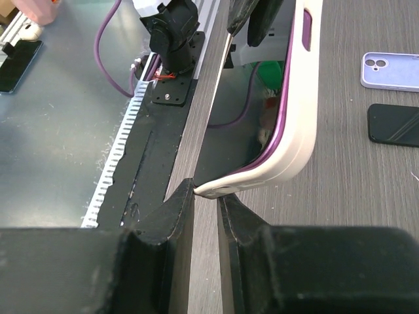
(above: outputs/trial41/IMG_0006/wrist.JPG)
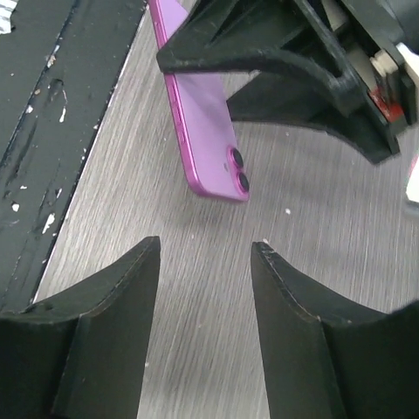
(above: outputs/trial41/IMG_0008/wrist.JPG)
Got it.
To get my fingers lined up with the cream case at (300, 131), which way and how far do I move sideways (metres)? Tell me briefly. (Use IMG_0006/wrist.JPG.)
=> Approximately 0.029 m right.
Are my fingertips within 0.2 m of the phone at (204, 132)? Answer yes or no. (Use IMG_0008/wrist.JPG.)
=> yes
